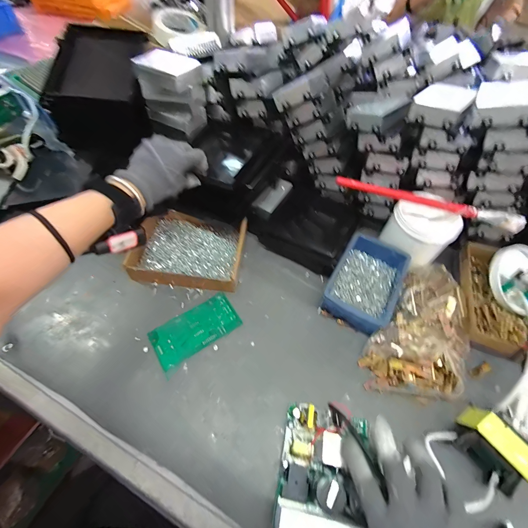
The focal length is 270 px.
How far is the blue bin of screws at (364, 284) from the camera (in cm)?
42.4
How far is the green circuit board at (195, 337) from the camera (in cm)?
40.1
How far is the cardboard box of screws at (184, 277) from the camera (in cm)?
45.5
